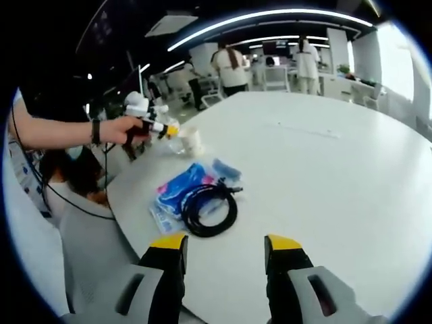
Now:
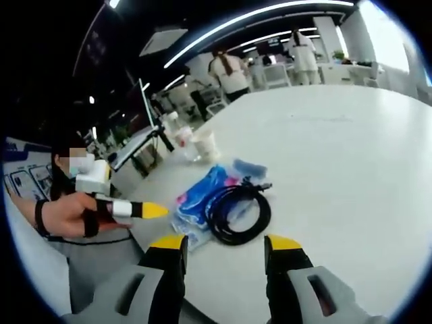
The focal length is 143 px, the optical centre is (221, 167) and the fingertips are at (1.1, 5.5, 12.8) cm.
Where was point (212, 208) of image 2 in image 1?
[187, 202]
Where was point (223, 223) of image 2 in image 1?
[195, 216]
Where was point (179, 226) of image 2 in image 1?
[157, 213]
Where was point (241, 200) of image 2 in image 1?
[214, 198]
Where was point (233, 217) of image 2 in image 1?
[204, 212]
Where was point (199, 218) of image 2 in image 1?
[175, 209]
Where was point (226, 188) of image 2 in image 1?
[202, 186]
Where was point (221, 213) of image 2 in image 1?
[194, 207]
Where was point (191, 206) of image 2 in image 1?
[169, 197]
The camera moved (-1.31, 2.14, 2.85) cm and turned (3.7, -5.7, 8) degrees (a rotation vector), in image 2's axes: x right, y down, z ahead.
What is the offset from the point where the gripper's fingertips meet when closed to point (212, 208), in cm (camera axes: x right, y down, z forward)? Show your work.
Match in image 1: (187, 202)
Lens distortion: small
Corrected for the turn = (187, 202) rotated by (-3.7, 5.7, -8) degrees = (207, 215)
Parallax in y = 215 - 208 = 7 px, too small to triangulate
Depth ≈ 24.8 cm
Right of the camera ≈ -1.7 cm
Down from the camera ≈ 7.3 cm
From the fingertips = (right, down, depth) - fingertips = (-1.7, 7.3, 24.8) - (1.1, 5.5, 12.8) = (-2.8, 1.8, 12.0) cm
Between the fingers? no
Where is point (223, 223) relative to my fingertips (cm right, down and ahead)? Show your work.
Match in image 1: (195, 216)
Lens distortion: small
Corrected for the turn = (195, 216) rotated by (-3.7, 5.7, -8) degrees = (217, 228)
Parallax in x = 217 - 223 = -6 px, too small to triangulate
Depth ≈ 22.7 cm
Right of the camera ≈ 0.2 cm
Down from the camera ≈ 9.2 cm
From the fingertips = (right, down, depth) - fingertips = (0.2, 9.2, 22.7) - (1.1, 5.5, 12.8) = (-0.9, 3.7, 9.9) cm
Between the fingers? no
